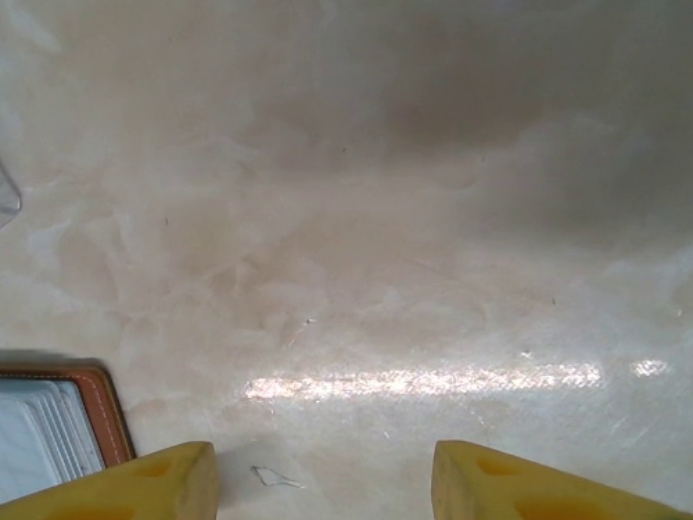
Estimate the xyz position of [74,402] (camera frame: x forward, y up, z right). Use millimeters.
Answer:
(179, -48, -92)

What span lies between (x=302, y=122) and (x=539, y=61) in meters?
0.055

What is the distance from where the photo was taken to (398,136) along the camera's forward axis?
128mm

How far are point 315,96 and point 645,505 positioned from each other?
10.3 centimetres

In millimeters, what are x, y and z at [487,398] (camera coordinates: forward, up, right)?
(144, -36, 37)

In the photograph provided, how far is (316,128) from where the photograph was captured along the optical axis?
0.133 m

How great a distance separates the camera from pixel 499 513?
2.62 inches

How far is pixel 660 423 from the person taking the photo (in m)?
0.133

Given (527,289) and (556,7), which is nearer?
(556,7)

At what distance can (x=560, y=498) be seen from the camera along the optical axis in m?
0.071

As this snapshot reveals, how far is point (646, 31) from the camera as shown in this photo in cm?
10.8

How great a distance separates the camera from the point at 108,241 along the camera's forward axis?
6.36 inches

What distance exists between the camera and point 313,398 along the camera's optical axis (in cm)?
15.9

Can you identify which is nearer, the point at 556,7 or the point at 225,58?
the point at 556,7

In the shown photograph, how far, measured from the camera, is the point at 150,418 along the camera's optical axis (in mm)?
181

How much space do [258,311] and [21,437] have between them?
0.339 ft

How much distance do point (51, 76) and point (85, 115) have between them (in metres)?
0.014

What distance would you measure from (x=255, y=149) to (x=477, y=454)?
91 millimetres

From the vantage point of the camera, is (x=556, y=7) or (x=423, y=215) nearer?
(x=556, y=7)

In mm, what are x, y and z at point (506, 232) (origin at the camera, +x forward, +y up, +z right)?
(128, 6, 37)

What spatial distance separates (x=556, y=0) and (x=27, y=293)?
17.7 centimetres
